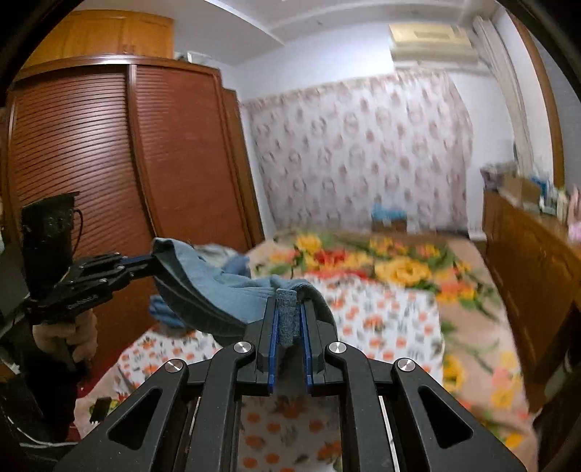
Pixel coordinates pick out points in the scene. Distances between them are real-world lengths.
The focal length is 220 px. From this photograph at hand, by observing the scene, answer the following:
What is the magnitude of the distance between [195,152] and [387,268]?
51.88 inches

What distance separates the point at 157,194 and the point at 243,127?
67.55 inches

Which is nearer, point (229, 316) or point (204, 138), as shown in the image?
point (229, 316)

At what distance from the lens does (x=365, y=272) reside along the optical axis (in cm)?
122.6

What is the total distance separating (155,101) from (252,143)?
1.586 meters

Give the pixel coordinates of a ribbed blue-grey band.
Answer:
(286,320)

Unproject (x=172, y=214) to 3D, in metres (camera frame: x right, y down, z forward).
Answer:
(-0.613, -0.165, 1.102)

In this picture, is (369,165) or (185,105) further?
(369,165)

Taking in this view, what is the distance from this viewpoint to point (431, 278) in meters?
1.030

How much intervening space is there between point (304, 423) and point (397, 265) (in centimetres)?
112.1

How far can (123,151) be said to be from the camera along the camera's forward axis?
0.821 m

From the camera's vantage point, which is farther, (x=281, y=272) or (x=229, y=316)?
(x=281, y=272)

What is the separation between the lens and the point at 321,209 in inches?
92.41

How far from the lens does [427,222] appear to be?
1.885 metres

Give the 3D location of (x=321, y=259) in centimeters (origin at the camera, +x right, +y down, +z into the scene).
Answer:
(20.8, 9.2, 144.7)

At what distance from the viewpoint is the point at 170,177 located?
107.1cm

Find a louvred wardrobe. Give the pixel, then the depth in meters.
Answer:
(108, 155), 0.753 meters

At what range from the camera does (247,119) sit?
7.556 ft

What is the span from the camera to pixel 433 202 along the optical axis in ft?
5.908
